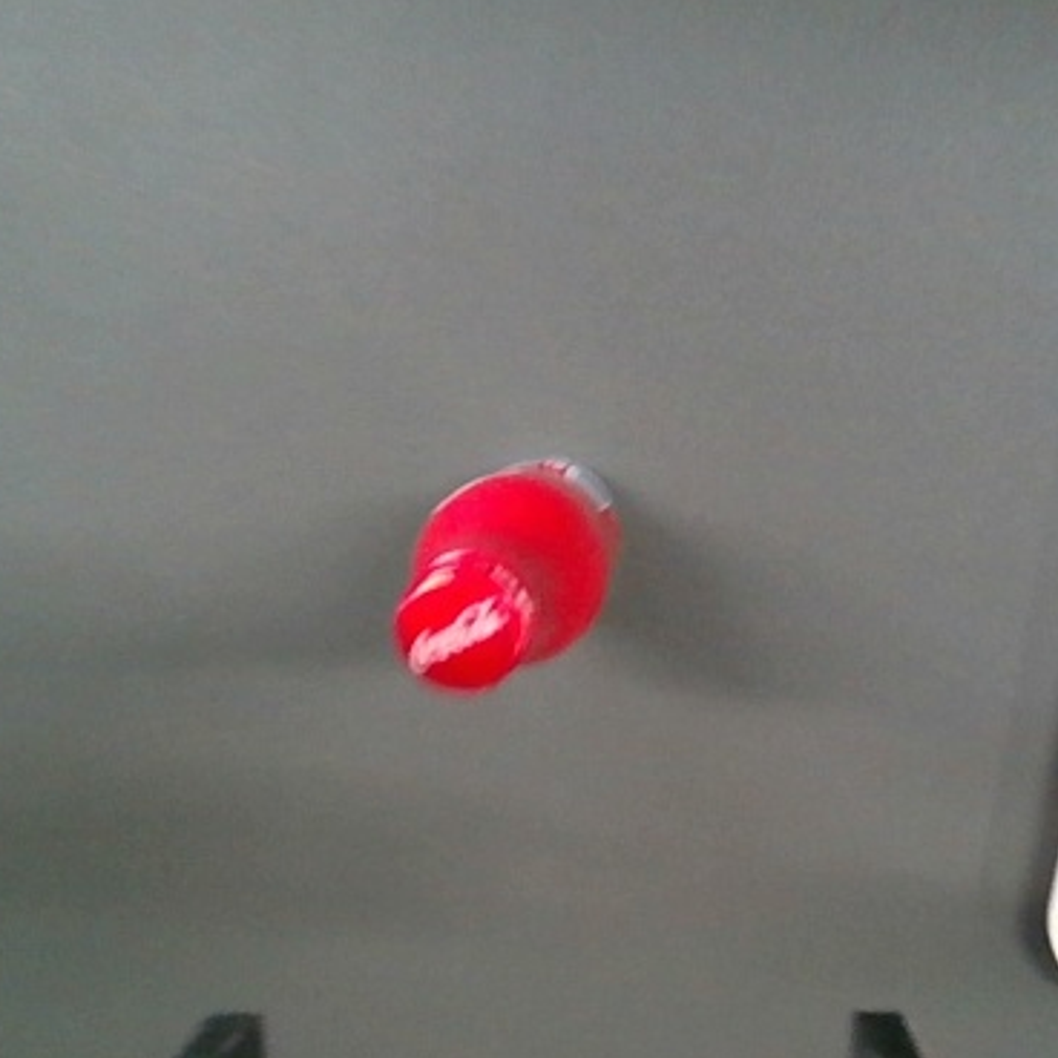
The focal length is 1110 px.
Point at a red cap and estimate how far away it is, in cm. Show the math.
Position in the image: (464, 616)
Edges: (414, 673), (514, 573)
Size in pixels = √((514 − 414)² + (673 − 573)²) = 141 px
True size ≈ 2.9 cm
Depth = focal length × true size ÷ size in pixels = 1110 × 2.9 ÷ 141 = 22.8 cm
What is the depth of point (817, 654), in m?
0.416
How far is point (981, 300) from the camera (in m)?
0.386
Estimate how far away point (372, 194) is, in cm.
38.1
